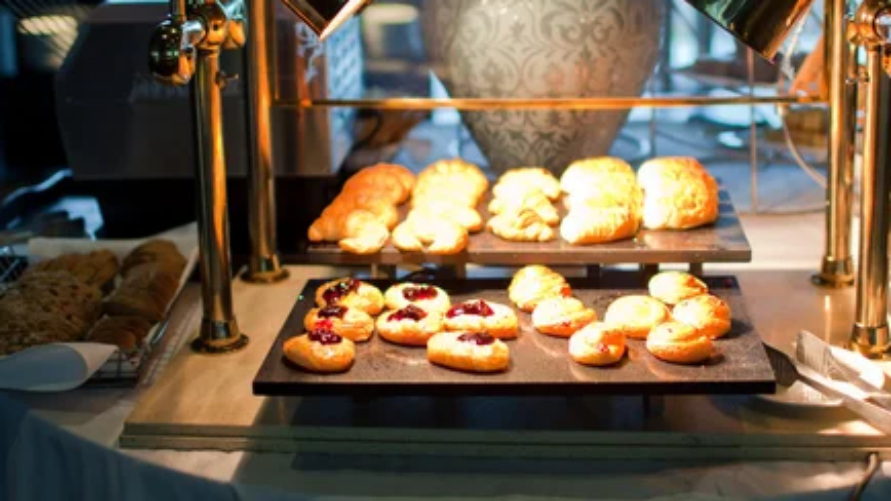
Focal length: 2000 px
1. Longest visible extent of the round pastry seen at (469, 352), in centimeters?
8.7 cm.
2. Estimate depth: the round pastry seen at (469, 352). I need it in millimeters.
2051 mm.
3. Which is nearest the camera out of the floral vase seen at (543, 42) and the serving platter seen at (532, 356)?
The serving platter.
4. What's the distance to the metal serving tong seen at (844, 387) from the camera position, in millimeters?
2109 mm.
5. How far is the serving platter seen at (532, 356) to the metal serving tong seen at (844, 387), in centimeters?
33.0 cm.
